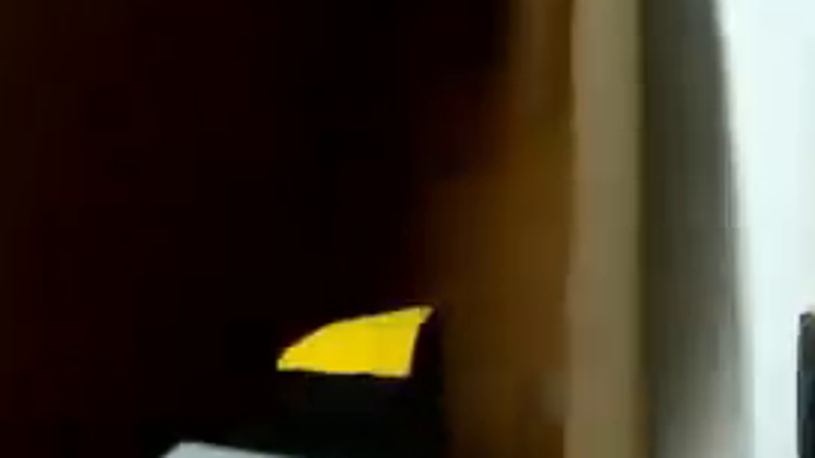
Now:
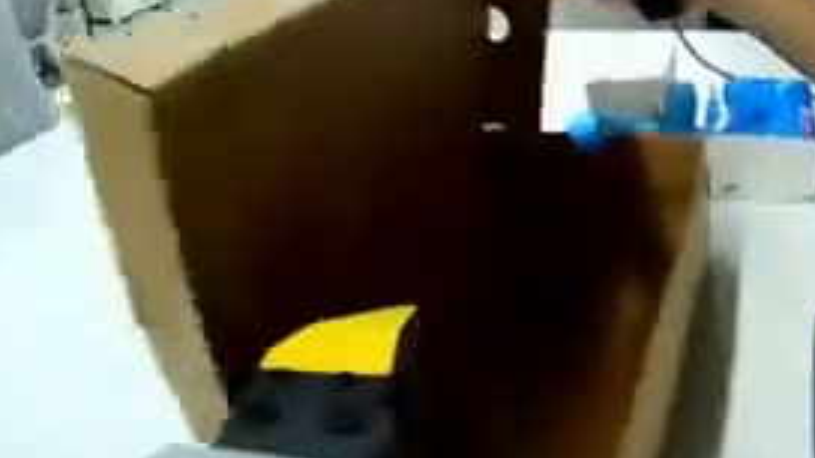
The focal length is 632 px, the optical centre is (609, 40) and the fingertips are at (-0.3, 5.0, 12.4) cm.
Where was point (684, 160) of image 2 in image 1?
out of view
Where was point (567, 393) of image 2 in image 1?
[483, 89]
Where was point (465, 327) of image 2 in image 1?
[317, 52]
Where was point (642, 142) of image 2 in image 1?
out of view
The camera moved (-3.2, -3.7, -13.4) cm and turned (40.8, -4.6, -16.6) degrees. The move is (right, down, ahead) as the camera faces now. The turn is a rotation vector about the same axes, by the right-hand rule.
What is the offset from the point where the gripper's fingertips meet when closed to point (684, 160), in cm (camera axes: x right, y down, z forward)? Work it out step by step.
In image 1: out of view, so can't triangulate
Depth ≈ 38.7 cm
Right of the camera ≈ 4.7 cm
Down from the camera ≈ 7.5 cm
From the fingertips = (right, down, depth) − fingertips = (4.7, 7.5, 38.7) − (-0.3, 5.0, 12.4) = (5.0, 2.5, 26.3) cm
Between the fingers? no
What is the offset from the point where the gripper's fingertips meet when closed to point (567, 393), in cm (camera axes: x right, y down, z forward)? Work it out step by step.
In image 1: (483, 89)
Lens distortion: too large to triangulate
Depth ≈ 29.7 cm
Right of the camera ≈ -2.2 cm
Down from the camera ≈ 18.7 cm
From the fingertips = (right, down, depth) − fingertips = (-2.2, 18.7, 29.7) − (-0.3, 5.0, 12.4) = (-1.9, 13.7, 17.3) cm
Between the fingers? no
